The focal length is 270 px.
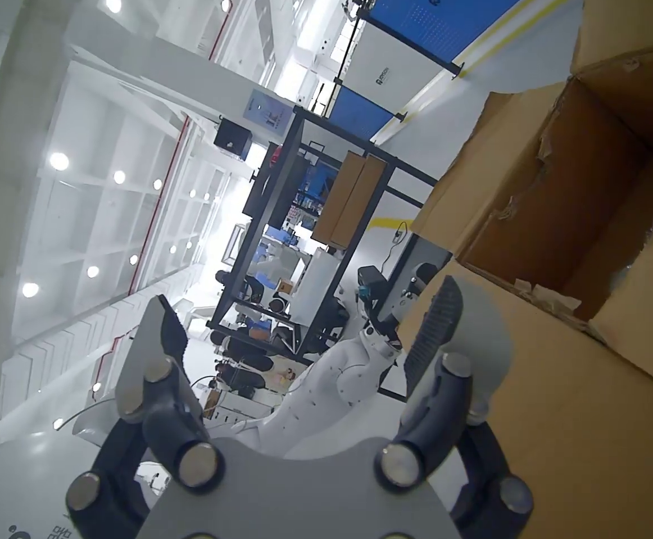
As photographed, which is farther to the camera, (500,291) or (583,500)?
(500,291)

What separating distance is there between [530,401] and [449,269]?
0.605 feet

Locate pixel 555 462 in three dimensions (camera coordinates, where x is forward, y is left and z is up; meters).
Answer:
(0.154, -0.134, -0.113)

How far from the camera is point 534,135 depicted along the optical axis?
306mm

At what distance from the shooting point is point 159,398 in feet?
0.225

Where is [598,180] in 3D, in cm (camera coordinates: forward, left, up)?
(32.5, -33.8, 11.0)

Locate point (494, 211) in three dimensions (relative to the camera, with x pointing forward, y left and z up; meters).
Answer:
(0.331, -0.202, 0.068)

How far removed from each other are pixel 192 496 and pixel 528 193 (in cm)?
40.9

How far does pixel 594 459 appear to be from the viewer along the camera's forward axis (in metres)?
0.137

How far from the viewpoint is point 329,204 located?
91.7cm

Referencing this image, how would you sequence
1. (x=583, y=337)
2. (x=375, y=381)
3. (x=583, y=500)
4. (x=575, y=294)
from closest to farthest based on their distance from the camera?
1. (x=583, y=500)
2. (x=583, y=337)
3. (x=575, y=294)
4. (x=375, y=381)

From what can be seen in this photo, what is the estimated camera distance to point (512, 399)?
0.645 feet

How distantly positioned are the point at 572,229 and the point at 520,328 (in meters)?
0.224

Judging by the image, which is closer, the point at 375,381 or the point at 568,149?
the point at 568,149

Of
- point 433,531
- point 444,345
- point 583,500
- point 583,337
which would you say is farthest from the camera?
point 583,337

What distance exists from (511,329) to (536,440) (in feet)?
0.275

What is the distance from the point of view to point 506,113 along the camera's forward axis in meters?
0.364

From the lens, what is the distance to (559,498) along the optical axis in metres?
0.142

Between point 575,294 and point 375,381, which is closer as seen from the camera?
point 575,294

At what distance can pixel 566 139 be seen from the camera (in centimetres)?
30.8

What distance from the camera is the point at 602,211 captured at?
0.338 meters

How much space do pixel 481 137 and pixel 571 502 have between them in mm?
417

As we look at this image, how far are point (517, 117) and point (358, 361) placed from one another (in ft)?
1.391
